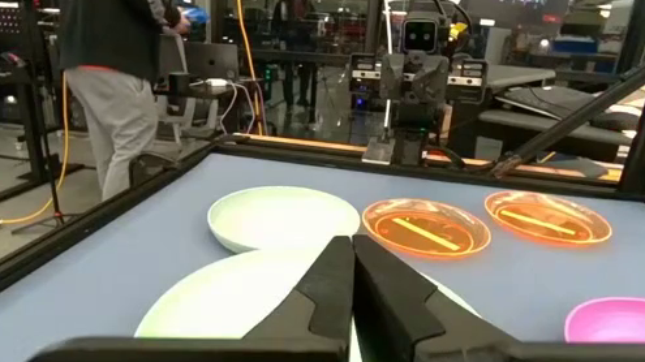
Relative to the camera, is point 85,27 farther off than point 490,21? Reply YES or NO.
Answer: YES
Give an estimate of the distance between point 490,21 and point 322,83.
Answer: Approx. 249.3 centimeters
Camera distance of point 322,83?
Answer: Approx. 345.1 centimeters
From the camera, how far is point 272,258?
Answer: Approx. 38.8 centimeters
